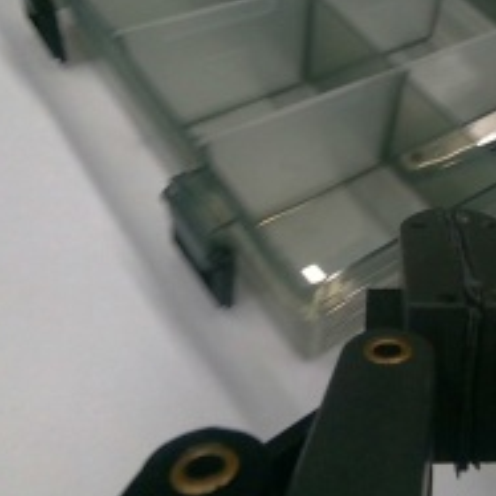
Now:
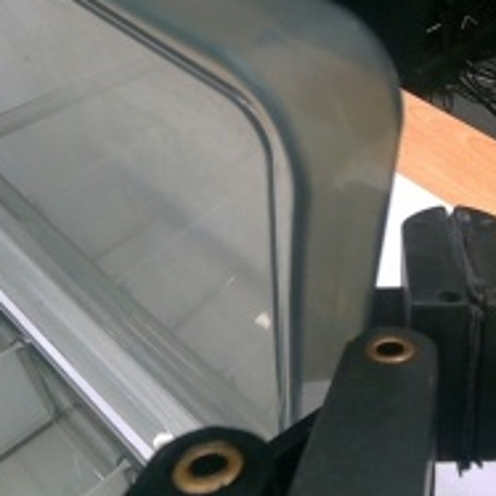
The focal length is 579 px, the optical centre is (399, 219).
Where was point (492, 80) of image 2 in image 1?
out of view
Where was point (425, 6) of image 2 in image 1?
out of view
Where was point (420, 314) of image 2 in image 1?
on the gripper
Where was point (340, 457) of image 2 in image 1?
on the gripper
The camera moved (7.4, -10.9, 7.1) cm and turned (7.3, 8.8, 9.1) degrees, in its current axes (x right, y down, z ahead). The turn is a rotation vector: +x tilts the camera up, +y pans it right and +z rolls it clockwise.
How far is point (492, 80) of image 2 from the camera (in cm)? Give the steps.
Same point in image 1: out of view, so can't triangulate
Depth by eye: about 178.2 cm
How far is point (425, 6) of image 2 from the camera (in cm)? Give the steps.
Same point in image 1: out of view, so can't triangulate
Depth by eye: about 142.2 cm
